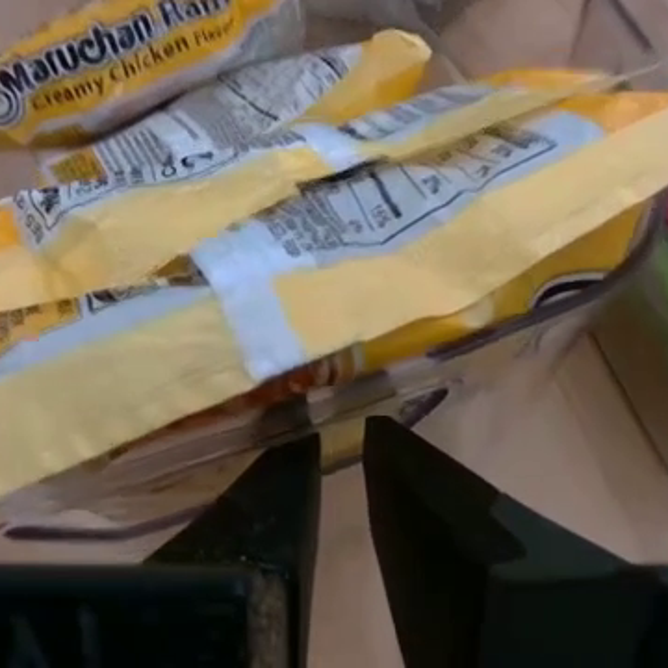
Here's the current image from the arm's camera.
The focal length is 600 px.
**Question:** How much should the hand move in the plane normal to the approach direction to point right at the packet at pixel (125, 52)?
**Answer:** The gripper should go 2.3 inches left and 2.9 inches up.

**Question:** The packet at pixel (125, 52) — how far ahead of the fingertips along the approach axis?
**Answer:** About 4.1 inches, forward only.

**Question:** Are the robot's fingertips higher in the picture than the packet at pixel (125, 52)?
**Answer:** No.

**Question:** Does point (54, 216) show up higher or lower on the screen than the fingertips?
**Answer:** Point (54, 216) is higher in the picture.

